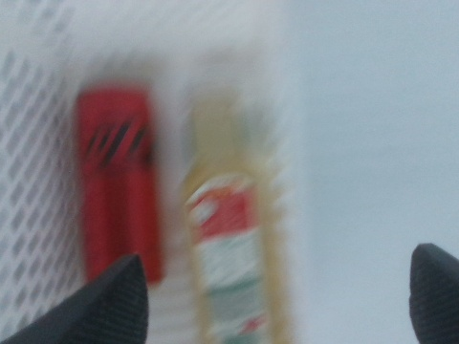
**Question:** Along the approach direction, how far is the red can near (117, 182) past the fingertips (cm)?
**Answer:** 15.5 centimeters

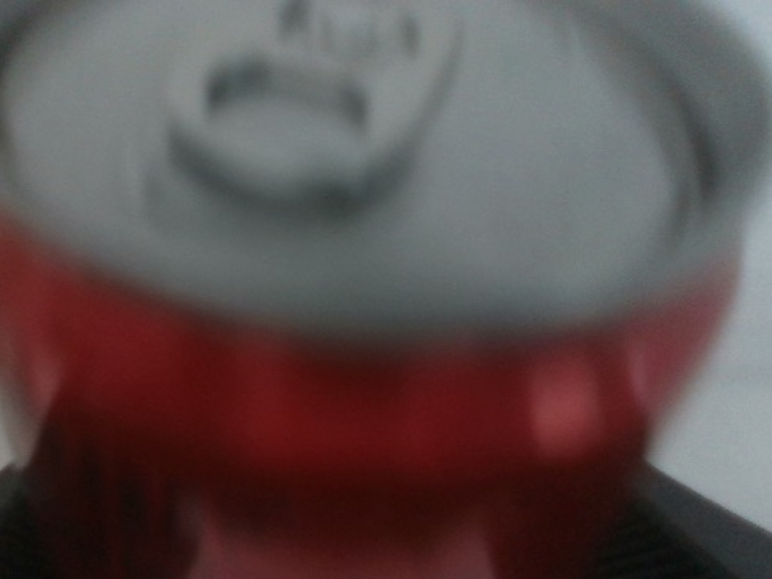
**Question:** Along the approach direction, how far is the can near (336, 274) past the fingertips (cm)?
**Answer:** 14.0 centimeters

